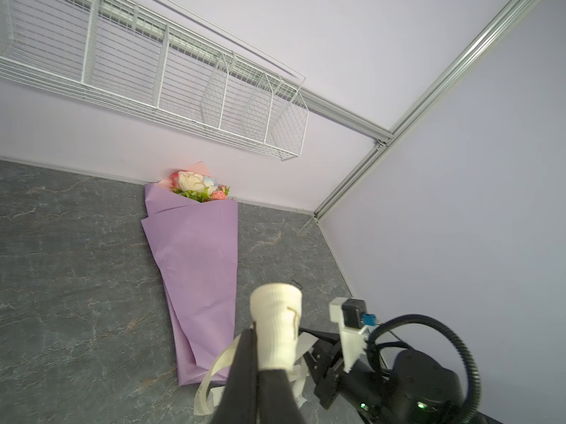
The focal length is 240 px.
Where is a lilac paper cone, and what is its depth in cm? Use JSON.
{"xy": [191, 231], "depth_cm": 61.9}
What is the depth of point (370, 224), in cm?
89.6
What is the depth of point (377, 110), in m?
0.77
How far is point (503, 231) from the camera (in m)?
0.61
